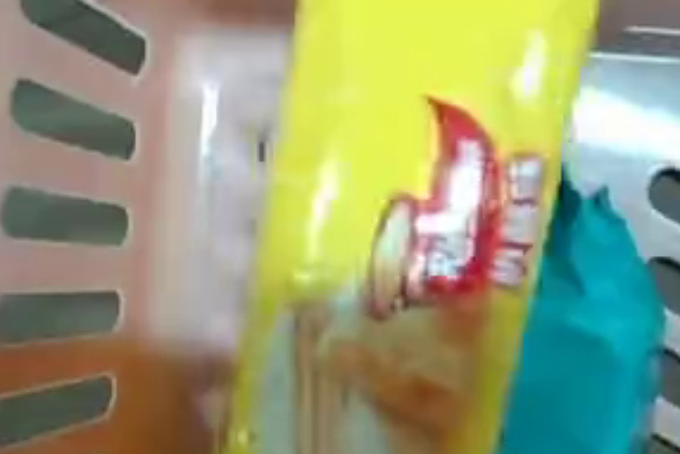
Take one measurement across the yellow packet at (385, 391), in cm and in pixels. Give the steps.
Real span ≈ 3.0 cm
Endpoints: (237, 363), (503, 415)
Span in pixels = √((503 - 237)² + (415 - 363)²) = 271 px
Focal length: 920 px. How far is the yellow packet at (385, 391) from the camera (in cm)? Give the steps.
Distance from the camera = focal length · real span / span in pixels = 920 · 3.0 / 271 = 10.2 cm
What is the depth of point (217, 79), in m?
0.194
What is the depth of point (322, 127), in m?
0.099
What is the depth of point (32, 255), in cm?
14.5
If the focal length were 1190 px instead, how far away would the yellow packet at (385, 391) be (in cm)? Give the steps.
Distance from the camera = focal length · real span / span in pixels = 1190 · 3.0 / 271 = 13.2 cm
